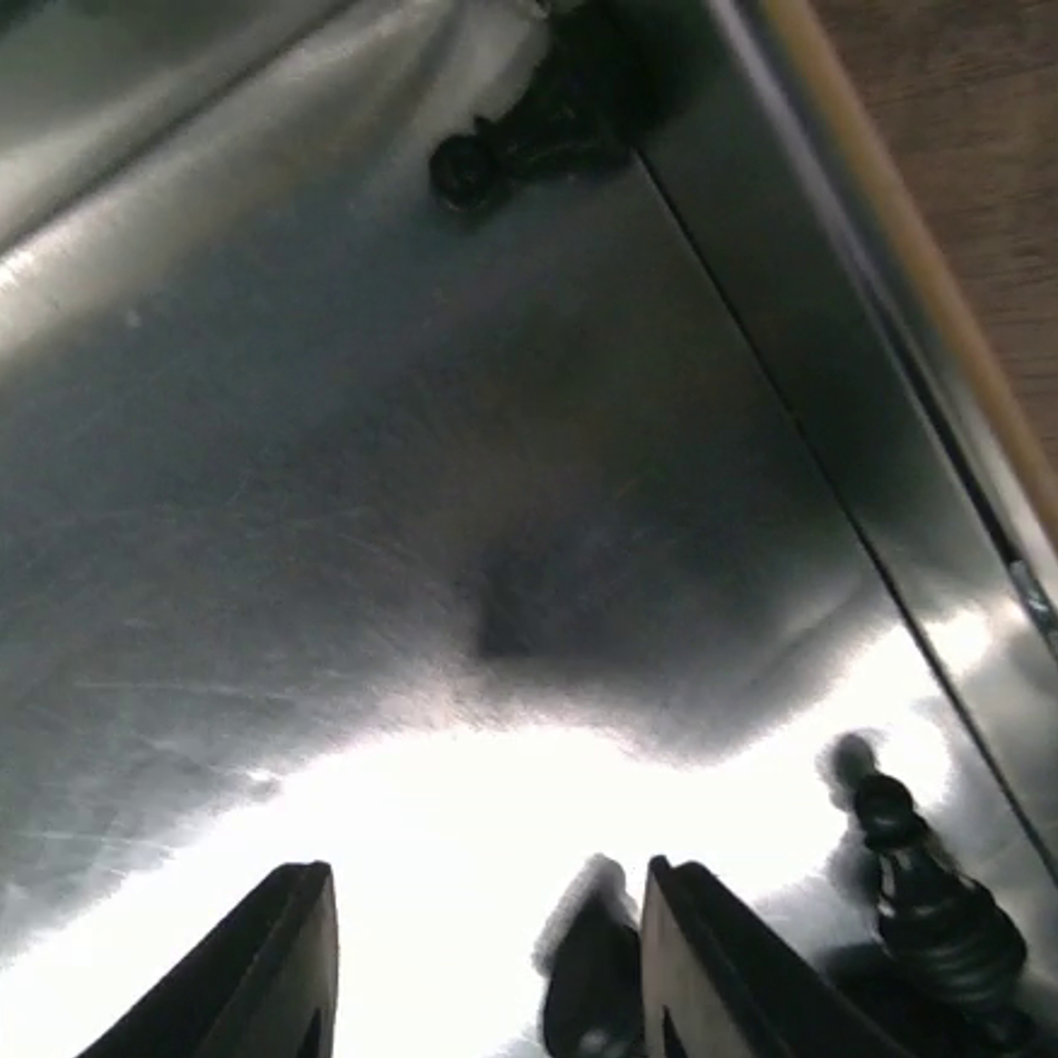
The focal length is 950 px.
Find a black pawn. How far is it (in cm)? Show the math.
Location: (948, 936)
Opposite edges: (904, 970), (993, 899)
Apparent span = sqrt((993 - 904)^2 + (970 - 899)^2) = 114 px
Real span: about 1.5 cm
Distance = focal length * real span / apparent span = 950 * 1.5 / 114 = 12.5 cm
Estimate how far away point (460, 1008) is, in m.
0.136
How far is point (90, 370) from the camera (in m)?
0.119
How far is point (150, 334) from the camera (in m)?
0.118
